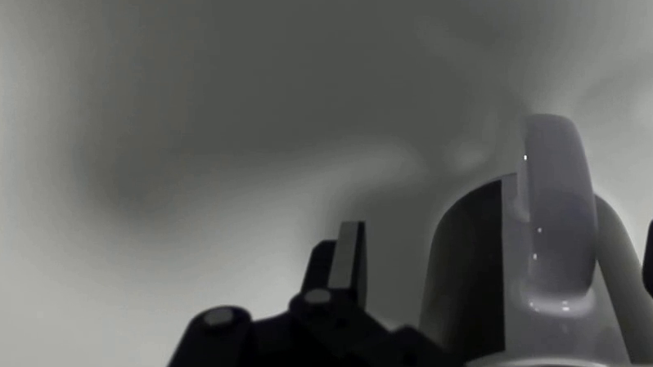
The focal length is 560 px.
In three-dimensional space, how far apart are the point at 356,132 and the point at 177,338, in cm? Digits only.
17.4
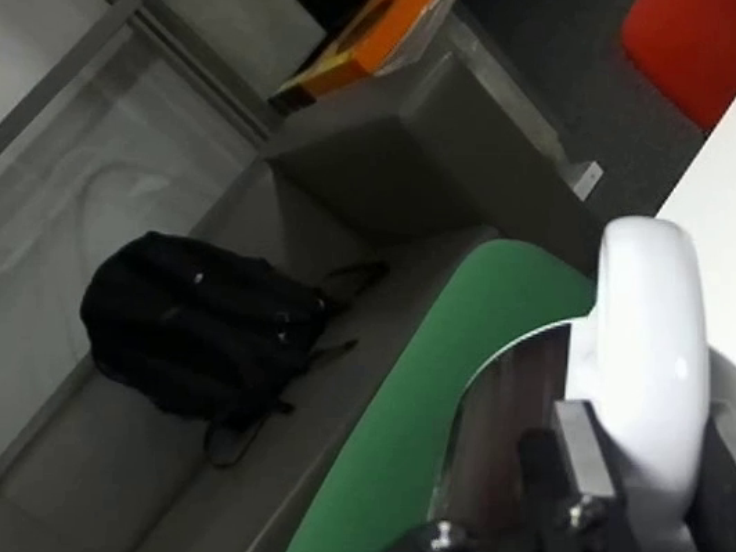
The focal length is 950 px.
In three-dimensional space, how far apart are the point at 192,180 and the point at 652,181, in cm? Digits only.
124.9
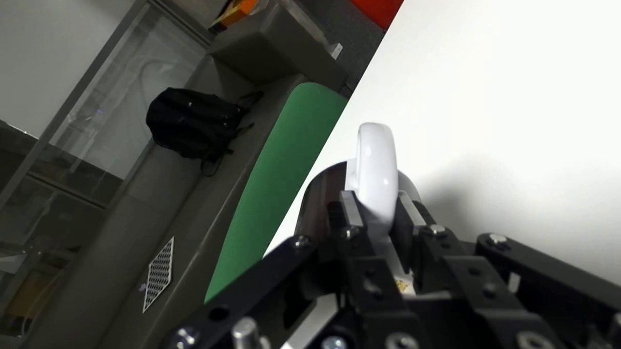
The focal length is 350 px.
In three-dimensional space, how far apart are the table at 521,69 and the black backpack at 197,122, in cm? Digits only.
159.5
